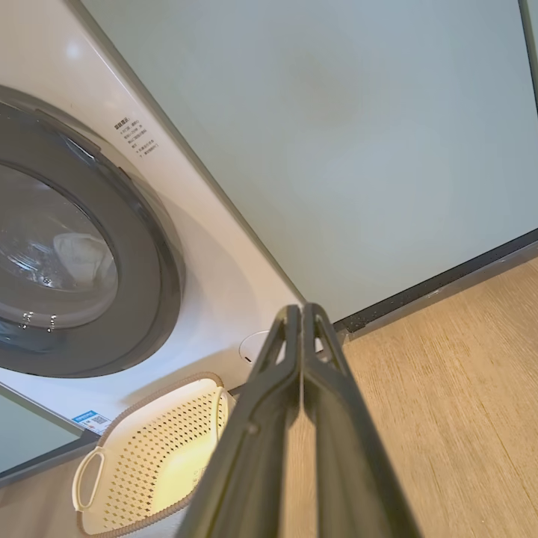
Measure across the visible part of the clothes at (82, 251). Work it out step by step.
Physical size ≈ 8.1 cm
Edges: (69, 232), (100, 278)
Size in pixels = √((100 − 69)² + (278 − 232)²) = 55 px
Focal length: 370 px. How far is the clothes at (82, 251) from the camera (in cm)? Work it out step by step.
Distance from the camera = focal length × physical size ÷ size in pixels = 370 × 8.1 ÷ 55 = 54.5 cm
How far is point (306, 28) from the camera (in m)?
0.40
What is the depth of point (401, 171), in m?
0.51
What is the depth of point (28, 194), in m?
0.48
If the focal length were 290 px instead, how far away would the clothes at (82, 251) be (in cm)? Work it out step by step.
Distance from the camera = focal length × physical size ÷ size in pixels = 290 × 8.1 ÷ 55 = 42.7 cm
